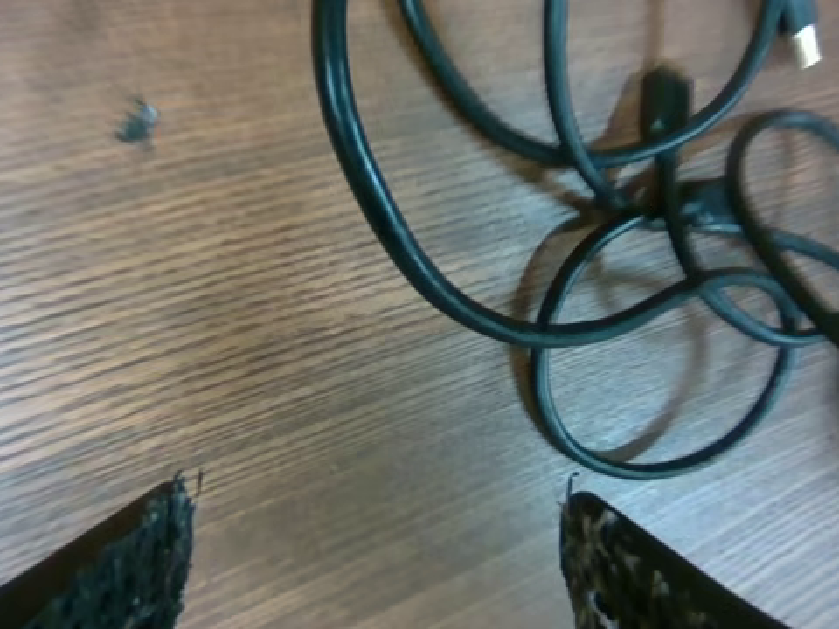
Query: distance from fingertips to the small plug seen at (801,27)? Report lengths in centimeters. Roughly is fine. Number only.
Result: 22
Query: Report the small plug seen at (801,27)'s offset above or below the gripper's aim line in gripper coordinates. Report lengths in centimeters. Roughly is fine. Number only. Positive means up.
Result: 8
